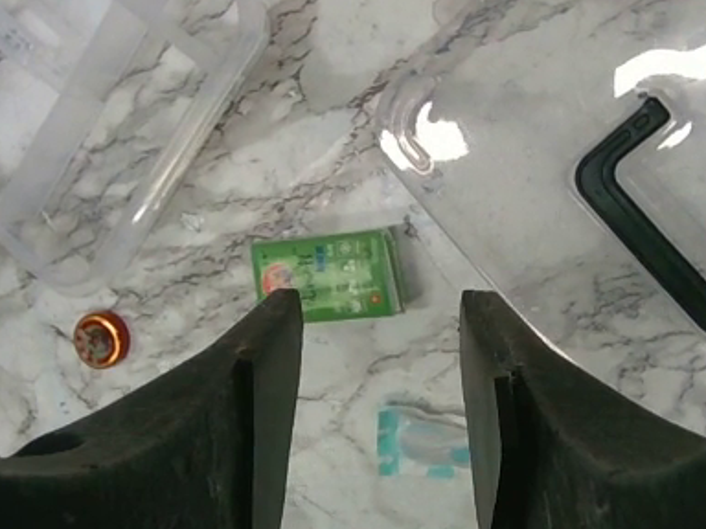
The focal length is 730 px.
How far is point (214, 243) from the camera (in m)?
0.31
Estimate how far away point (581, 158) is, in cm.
26.9
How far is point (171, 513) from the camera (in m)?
0.06
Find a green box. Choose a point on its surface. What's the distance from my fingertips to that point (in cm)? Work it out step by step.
Where the fingertips would meet: pixel (380, 303), depth ≈ 14.9 cm
Green box: pixel (346, 276), depth ≈ 27.5 cm
Forward = object depth - fingertip depth = 27.5 - 14.9 = 12.6 cm
Right of the fingertips ≈ -1.9 cm
Down from the fingertips ≈ 0.5 cm
Straight-line distance = √(forward² + right² + down²) = √(12.6² + (-1.9)² + 0.5²) = 12.8 cm
